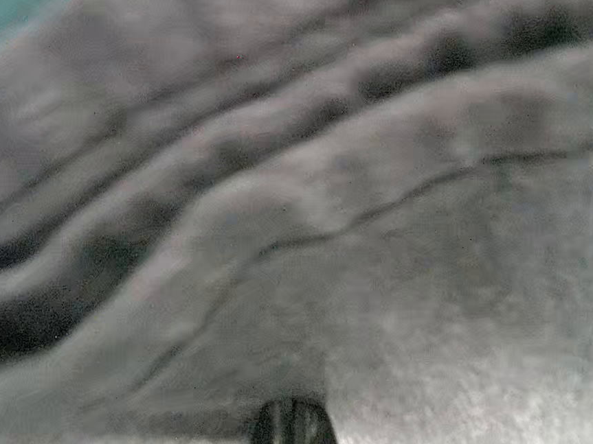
Compute the depth of the pants @ (501, 345) in camera coordinates.
A: 15.1 centimeters
B: 9.9 centimeters
B
What's the camera's distance to pixel (179, 414)?
A: 4.4 centimeters
B: 20.5 centimeters
C: 9.6 centimeters
C
From the camera, how far is pixel (449, 442)?
A: 9.9 centimeters
B: 4.4 centimeters
C: 6.6 centimeters
A
Along the viewing direction, how far away is pixel (376, 405)?
A: 16.8 centimeters
B: 9.5 centimeters
B
Say the depth of pixel (314, 433).
A: 17.2 centimeters
B: 8.8 centimeters
B
Let me know the depth of pixel (205, 428).
A: 9.6 centimeters
B: 5.1 centimeters
A
please estimate depth for pixel (524, 357)
A: 18.6 centimeters
B: 10.0 centimeters
B
